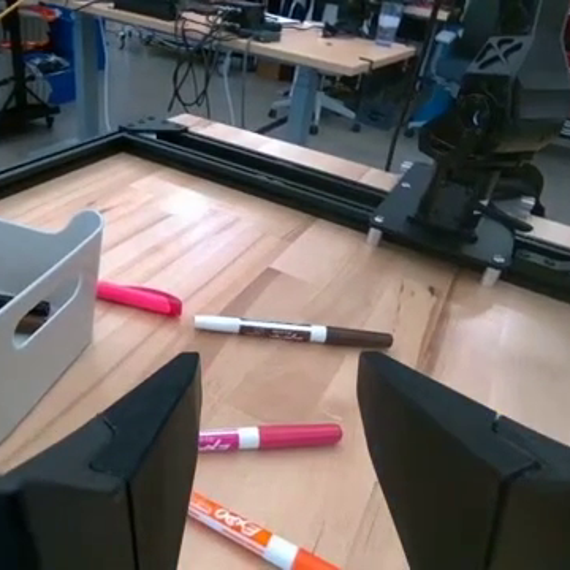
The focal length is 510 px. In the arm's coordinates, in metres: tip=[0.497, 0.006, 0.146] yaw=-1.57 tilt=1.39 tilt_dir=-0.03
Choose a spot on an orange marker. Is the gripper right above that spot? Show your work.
Orange marker: at (206, 509)
Going straight down, the gripper lands: below the image
Error right in the image ≈ -0.002 m
Error up in the image ≈ 0.067 m
Image right, in the arm's axes = (cos(yaw), sin(yaw)) = (cos(-1.57), sin(-1.57)) = (0.001, -1.000)
Image up, in the arm's axes = (-sin(yaw), cos(yaw)) = (1.000, 0.001)
Move = error right × image right + error up × image up = -0.002 × (0.001, -1.000) + 0.067 × (1.000, 0.001) = (0.067, 0.002) m
New position = tip + move = (0.497, 0.006) + (0.067, 0.002) = (0.564, 0.008) m
Length of the move = √(0.067² + 0.002²) = 0.067 m
Lined up (within 0.02 m)? 0.067 ≥ 0.02, so no
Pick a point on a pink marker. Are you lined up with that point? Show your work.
Pink marker: at (284, 436)
Going straight down, the gripper lands: below the image
Error right in the image ≈ 0.036 m
Error up in the image ≈ 0.111 m
Image right, in the arm's axes = (cos(yaw), sin(yaw)) = (cos(-1.57), sin(-1.57)) = (0.001, -1.000)
Image up, in the arm's axes = (-sin(yaw), cos(yaw)) = (1.000, 0.001)
Move = error right × image right + error up × image up = 0.036 × (0.001, -1.000) + 0.111 × (1.000, 0.001) = (0.111, -0.036) m
New position = tip + move = (0.497, 0.006) + (0.111, -0.036) = (0.608, -0.030) m
Length of the move = √(0.111² + (-0.036)²) = 0.117 m
Lined up (within 0.02 m)? 0.117 ≥ 0.02, so no
